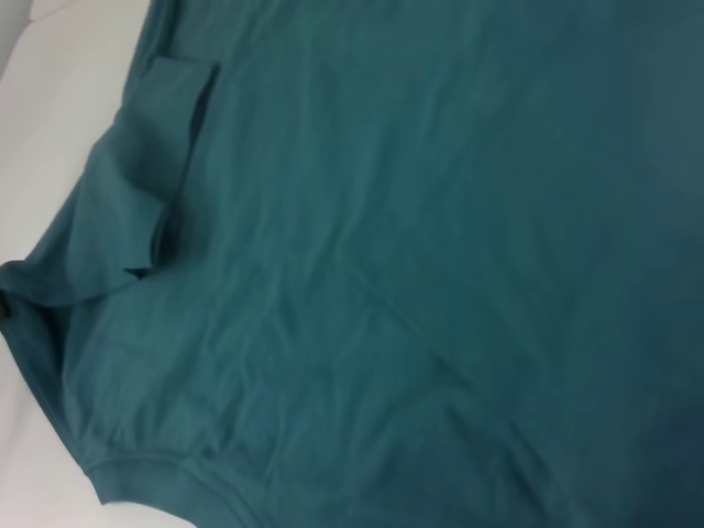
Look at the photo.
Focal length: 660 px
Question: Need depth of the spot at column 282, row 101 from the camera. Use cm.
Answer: around 39.4 cm

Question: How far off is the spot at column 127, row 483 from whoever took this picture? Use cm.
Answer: around 37.2 cm

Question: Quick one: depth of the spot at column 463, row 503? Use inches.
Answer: around 9.6 in

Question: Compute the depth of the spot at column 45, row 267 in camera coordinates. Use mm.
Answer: around 484 mm

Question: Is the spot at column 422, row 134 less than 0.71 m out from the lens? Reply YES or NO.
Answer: YES

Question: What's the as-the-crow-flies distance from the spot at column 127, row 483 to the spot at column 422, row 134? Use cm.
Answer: around 24.8 cm

